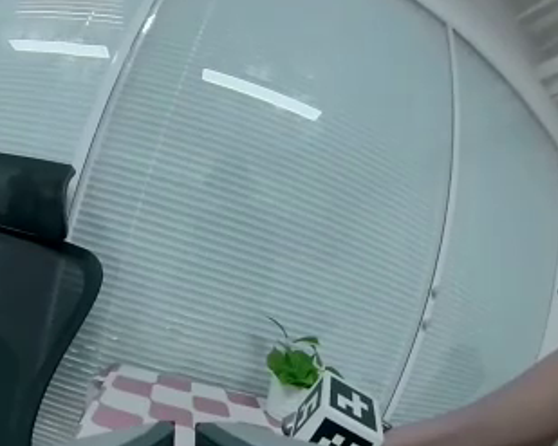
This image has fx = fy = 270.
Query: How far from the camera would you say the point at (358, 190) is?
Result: 848 mm.
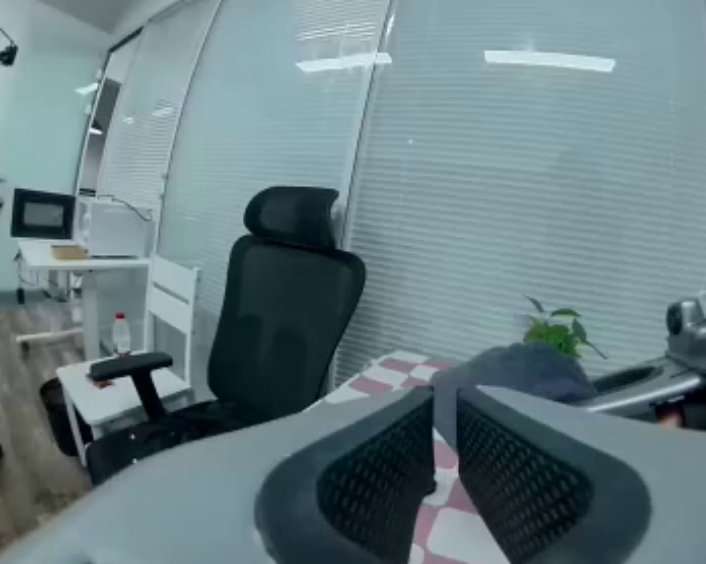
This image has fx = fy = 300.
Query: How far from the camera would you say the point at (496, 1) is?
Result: 661 mm.
